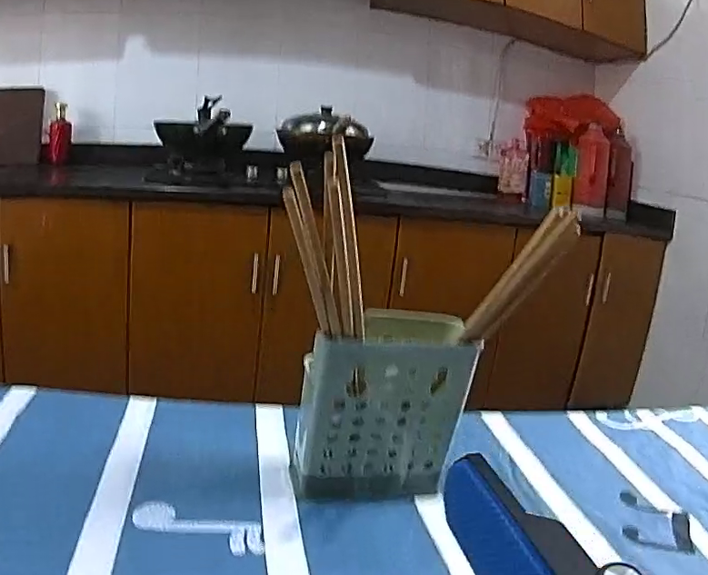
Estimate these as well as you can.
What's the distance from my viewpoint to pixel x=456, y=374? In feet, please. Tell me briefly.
Roughly 1.4ft.
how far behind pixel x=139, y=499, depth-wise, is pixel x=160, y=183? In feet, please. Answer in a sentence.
It's 3.6ft farther away.
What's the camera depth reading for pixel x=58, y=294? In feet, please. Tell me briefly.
Close to 4.6ft.
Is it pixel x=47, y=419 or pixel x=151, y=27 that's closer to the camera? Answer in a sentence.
I'd say pixel x=47, y=419.
